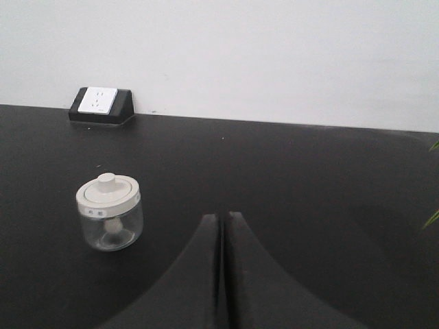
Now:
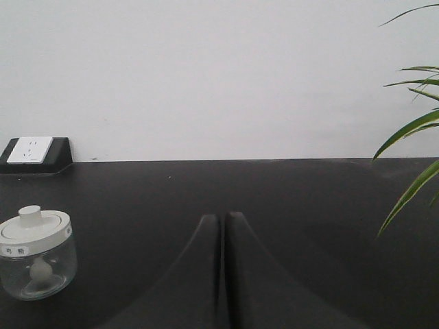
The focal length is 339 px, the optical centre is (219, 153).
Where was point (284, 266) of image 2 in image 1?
[327, 246]
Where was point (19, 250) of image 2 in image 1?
[99, 213]
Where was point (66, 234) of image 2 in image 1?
[136, 201]
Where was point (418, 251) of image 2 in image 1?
out of view
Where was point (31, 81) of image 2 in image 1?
[98, 33]
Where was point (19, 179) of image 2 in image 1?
[89, 128]
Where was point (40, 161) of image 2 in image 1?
[107, 112]
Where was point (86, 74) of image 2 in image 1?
[148, 29]
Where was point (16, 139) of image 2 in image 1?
[85, 89]
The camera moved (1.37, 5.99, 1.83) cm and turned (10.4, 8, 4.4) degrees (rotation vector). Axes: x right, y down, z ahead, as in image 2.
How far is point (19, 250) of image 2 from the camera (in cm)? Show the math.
Same point in image 1: (99, 213)
Lens distortion: small
With the camera's turn undone = (99, 213) rotated by (-10.4, -8, -4.4) degrees = (42, 298)
Parallax in y = 298 − 250 = 48 px
Pixels from centre = 298 − 153 = 145 px
Depth = (focal length × move down − pixels from centre × move ahead) ÷ parallax = (339 × 5.99 − 145 × 1.83) ÷ 48 = (2030.61 − 265.35) ÷ 48 = 1765.26 ÷ 48 = 36.8 cm
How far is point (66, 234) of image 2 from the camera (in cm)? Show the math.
Same point in image 1: (136, 201)
Lens distortion: small
With the camera's turn undone = (136, 201) rotated by (-10.4, -8, -4.4) degrees = (85, 279)
Parallax in y = 279 − 234 = 45 px
Pixels from centre = 279 − 153 = 126 px
Depth = (focal length × move down − pixels from centre × move ahead) ÷ parallax = (339 × 5.99 − 126 × 1.83) ÷ 45 = (2030.61 − 230.58) ÷ 45 = 1800.03 ÷ 45 = 40.0 cm
